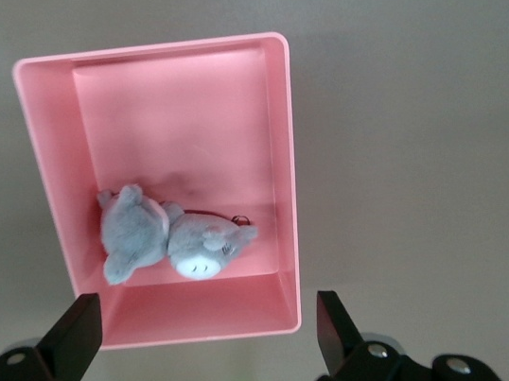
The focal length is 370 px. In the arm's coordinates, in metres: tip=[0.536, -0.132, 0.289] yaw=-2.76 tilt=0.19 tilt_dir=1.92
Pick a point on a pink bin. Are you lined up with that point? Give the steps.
Pink bin: pixel (174, 107)
Where the gripper would land: (222, 142)
Offset right in the image ≈ -0.054 m
Offset up in the image ≈ 0.042 m
Image right, in the arm's axes = (cos(yaw), sin(yaw)) = (cos(-2.76), sin(-2.76)) = (-0.928, -0.372)
Image up, in the arm's axes = (-sin(yaw), cos(yaw)) = (0.372, -0.928)
Move = offset right * image right + offset up * image up = -0.054 * (-0.928, -0.372) + 0.042 * (0.372, -0.928) = (0.066, -0.019) m
New position = tip + move = (0.536, -0.132) + (0.066, -0.019) = (0.602, -0.151) m
Distance to move = sqrt(0.066^2 + (-0.019)^2) = 0.069 m
Lined up (within 0.02 m)? 0.069 >= 0.02, so no
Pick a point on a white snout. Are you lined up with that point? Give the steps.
White snout: pixel (199, 267)
Where the gripper would land: (222, 142)
Offset right in the image ≈ -0.027 m
Offset up in the image ≈ -0.125 m
Image right, in the arm's axes = (cos(yaw), sin(yaw)) = (cos(-2.76), sin(-2.76)) = (-0.928, -0.372)
Image up, in the arm's axes = (-sin(yaw), cos(yaw)) = (0.372, -0.928)
Move = offset right * image right + offset up * image up = -0.027 * (-0.928, -0.372) + (-0.125) * (0.372, -0.928) = (-0.021, 0.126) m
New position = tip + move = (0.536, -0.132) + (-0.021, 0.126) = (0.515, -0.006) m
Distance to move = sqrt((-0.021)^2 + 0.126^2) = 0.128 m
Lined up (within 0.02 m)? 0.128 >= 0.02, so no
